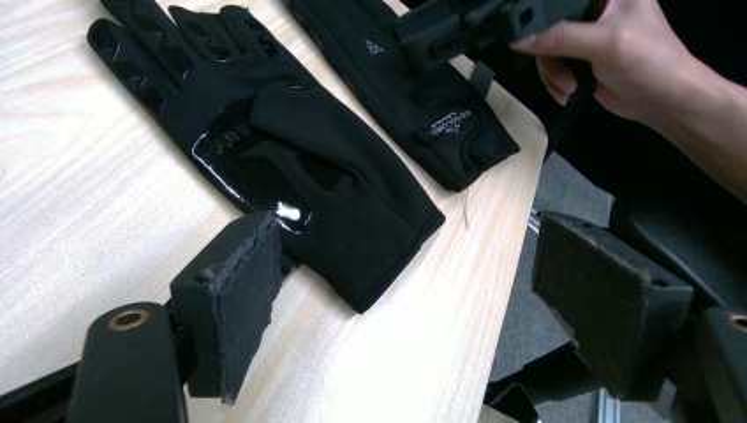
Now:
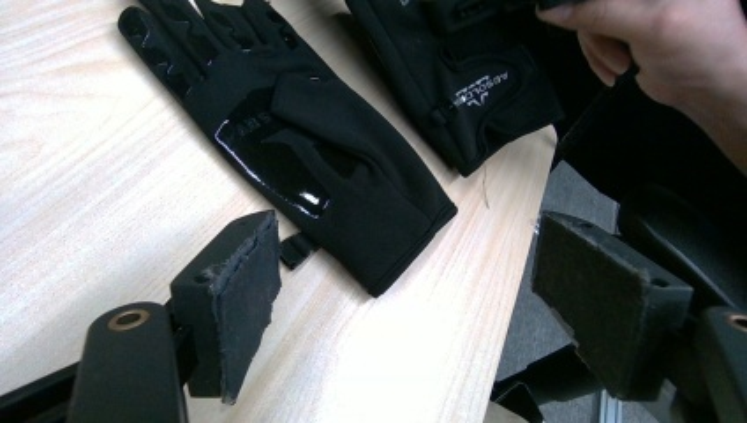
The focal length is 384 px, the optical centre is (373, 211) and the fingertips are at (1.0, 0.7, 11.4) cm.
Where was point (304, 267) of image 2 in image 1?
[286, 285]
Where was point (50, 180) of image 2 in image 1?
[16, 204]
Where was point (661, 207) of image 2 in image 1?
[653, 207]
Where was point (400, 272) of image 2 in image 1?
[386, 286]
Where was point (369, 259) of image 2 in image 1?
[354, 274]
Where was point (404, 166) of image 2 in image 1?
[390, 176]
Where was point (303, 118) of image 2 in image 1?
[284, 130]
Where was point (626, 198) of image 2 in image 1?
[620, 194]
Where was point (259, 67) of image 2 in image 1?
[237, 78]
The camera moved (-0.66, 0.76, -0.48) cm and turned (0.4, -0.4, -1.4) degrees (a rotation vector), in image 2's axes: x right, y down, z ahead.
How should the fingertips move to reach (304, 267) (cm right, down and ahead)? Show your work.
In image 1: (286, 285)
Lens distortion: small
With the camera's turn undone = (286, 285) rotated by (-0.4, 0.4, 1.4) degrees = (287, 286)
Shift in y = 286 - 267 = 19 px
Pixels from centre = 286 - 211 = 75 px
Depth = (focal length * move down - pixels from centre * move ahead) / shift = (384 * 0.76 - 75 * (-0.48)) / 19 = (291.84 - (-36)) / 19 = 327.84 / 19 = 17.3 cm
Right of the camera = (x - centre x) * depth / focal length = (304 - 373) * 17.3 / 384 = -3.1 cm
Down from the camera = (y - centre y) * depth / focal length = (267 - 211) * 17.3 / 384 = 2.5 cm
From the fingertips = (right, down, depth) - fingertips = (-3.1, 2.5, 17.3) - (1.0, 0.7, 11.4) = (-4.1, 1.8, 5.9) cm
If I closed now, would that point be between the fingertips? no
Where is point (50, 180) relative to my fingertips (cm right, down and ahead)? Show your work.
In image 1: (16, 204)
Lens distortion: small
With the camera's turn undone = (16, 204) rotated by (-0.4, 0.4, 1.4) degrees = (21, 198)
Shift in x = 21 - 50 = -29 px
Pixels from centre = 21 - 373 = -352 px
Depth = (focal length * move right - pixels from centre * move ahead) / shift = (384 * (-0.66) - (-352) * (-0.48)) / (-29) = (-253.44 - 168.96) / (-29) = -422.4 / (-29) = 14.6 cm
Right of the camera: about -12.5 cm
Down from the camera: about -1.2 cm
From the fingertips = (right, down, depth) - fingertips = (-12.5, -1.2, 14.6) - (1.0, 0.7, 11.4) = (-13.5, -1.9, 3.2) cm
If I closed now, would that point be between the fingertips? no
